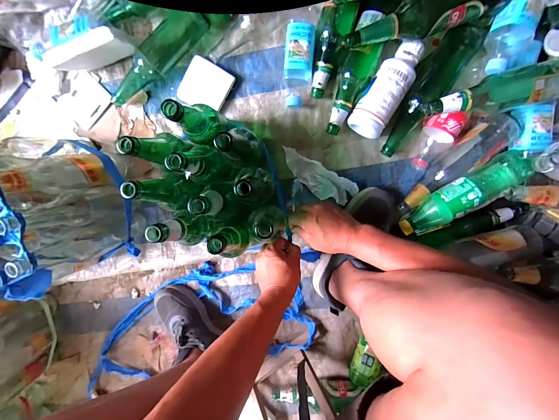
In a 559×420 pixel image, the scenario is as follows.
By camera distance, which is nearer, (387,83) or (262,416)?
(387,83)

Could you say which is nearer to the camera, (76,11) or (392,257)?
(392,257)

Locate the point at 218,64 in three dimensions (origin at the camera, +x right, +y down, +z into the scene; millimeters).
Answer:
(-126, -304, 564)

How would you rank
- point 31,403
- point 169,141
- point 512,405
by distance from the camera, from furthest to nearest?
point 31,403 → point 169,141 → point 512,405

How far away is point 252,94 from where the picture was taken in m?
0.585

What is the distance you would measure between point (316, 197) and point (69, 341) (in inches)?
29.45

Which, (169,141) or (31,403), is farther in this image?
(31,403)

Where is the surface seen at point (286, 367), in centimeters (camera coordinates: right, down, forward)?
(1.9, 40.3, 69.3)

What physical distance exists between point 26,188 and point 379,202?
2.026 ft

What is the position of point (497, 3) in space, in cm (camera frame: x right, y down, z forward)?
(36.1, -34.2, 44.8)

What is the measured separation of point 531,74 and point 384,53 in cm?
25.3

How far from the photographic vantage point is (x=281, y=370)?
2.296ft

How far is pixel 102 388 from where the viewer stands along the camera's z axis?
733 mm

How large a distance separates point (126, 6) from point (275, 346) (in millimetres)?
820

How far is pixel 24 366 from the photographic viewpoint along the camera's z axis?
2.035 feet

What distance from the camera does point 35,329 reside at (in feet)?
2.094

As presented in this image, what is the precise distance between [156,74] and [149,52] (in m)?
0.041

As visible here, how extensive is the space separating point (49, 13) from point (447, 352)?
0.893 m

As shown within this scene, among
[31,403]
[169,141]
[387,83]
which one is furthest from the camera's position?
[31,403]

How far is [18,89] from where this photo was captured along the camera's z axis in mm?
616

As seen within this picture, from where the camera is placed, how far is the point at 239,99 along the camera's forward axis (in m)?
0.591

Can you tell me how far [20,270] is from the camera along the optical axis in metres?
0.404

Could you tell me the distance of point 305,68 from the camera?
0.523 metres
